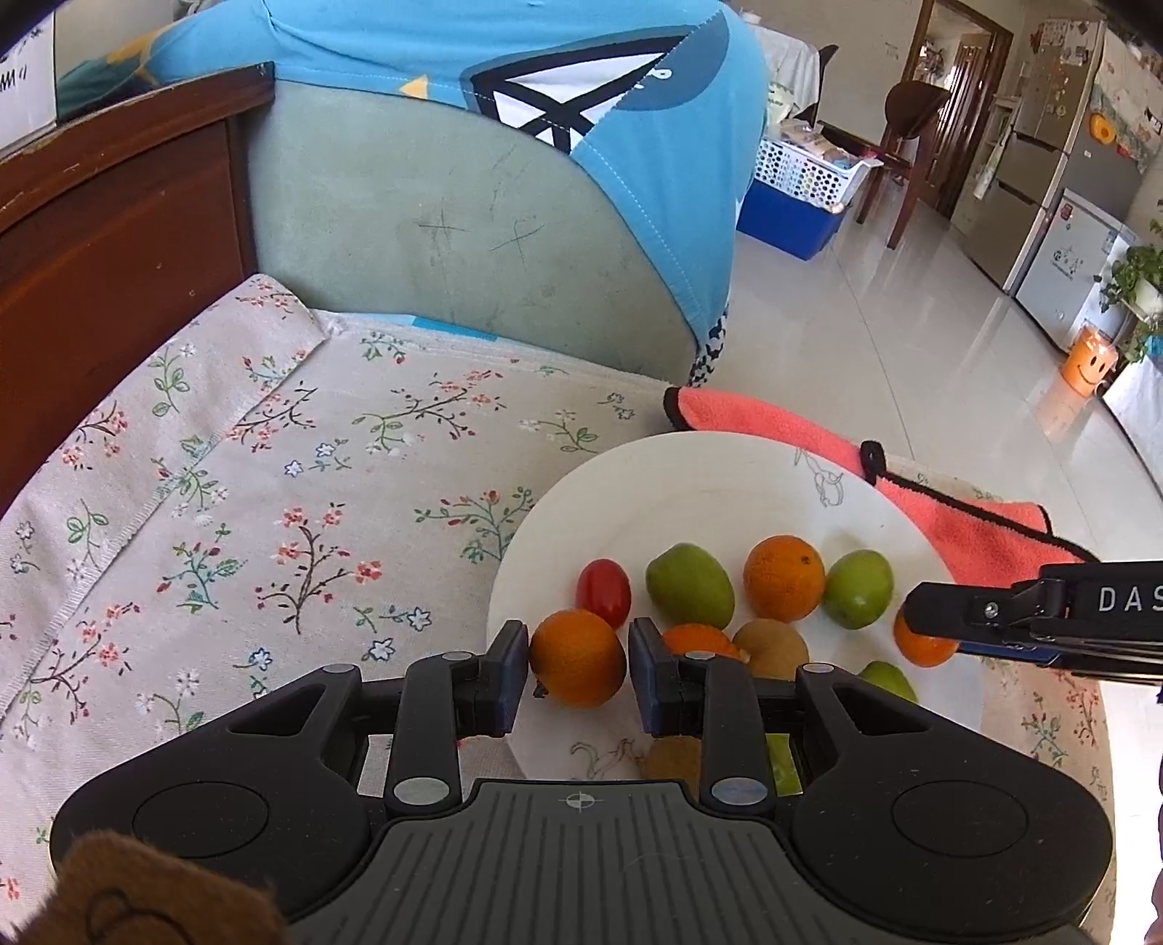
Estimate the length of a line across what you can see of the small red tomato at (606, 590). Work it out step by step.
True size ≈ 2.1 cm
Edges: (580, 575), (629, 604)
Size in the image = √((629 − 580)² + (604 − 575)²) = 57 px
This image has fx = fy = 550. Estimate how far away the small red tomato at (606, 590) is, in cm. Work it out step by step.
Depth = focal length × true size ÷ size in the image = 550 × 2.1 ÷ 57 = 20.3 cm
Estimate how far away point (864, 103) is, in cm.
269.9
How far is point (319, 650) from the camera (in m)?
0.18
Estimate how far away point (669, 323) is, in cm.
31.5
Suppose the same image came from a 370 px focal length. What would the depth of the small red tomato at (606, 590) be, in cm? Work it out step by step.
Depth = focal length × true size ÷ size in the image = 370 × 2.1 ÷ 57 = 13.6 cm
